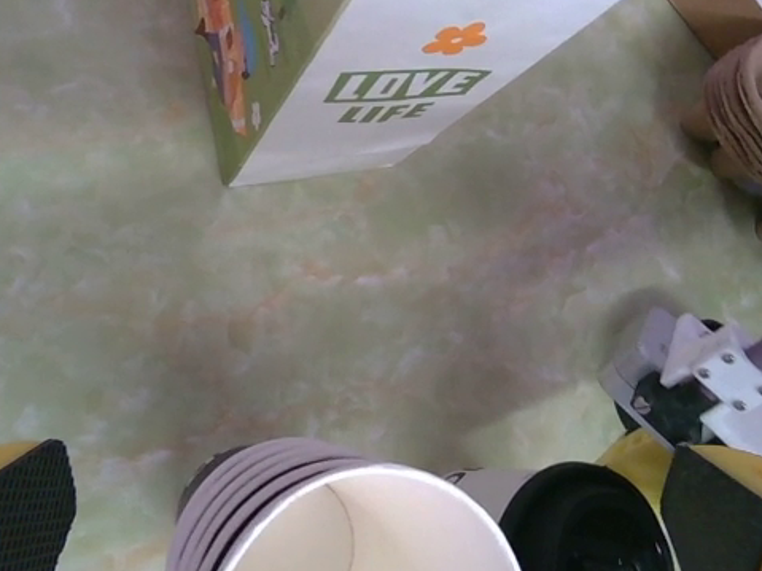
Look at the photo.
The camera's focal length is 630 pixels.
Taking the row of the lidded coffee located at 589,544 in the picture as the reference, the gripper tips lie above it.
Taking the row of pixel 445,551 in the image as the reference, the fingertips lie above it.
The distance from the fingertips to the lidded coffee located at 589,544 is 0.21 metres.
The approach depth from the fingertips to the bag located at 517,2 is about 0.16 metres.
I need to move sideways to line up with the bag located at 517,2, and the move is 0.05 metres to the right.
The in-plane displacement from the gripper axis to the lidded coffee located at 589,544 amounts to 0.09 metres to the right and 0.16 metres down.
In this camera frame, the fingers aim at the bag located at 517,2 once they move up.
